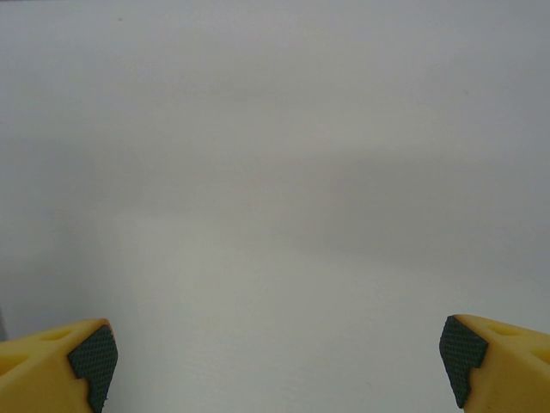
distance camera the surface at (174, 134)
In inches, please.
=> 14.8
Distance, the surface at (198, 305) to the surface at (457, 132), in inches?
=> 11.6
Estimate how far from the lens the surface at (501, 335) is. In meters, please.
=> 0.078
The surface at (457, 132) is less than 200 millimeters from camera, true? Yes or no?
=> No.
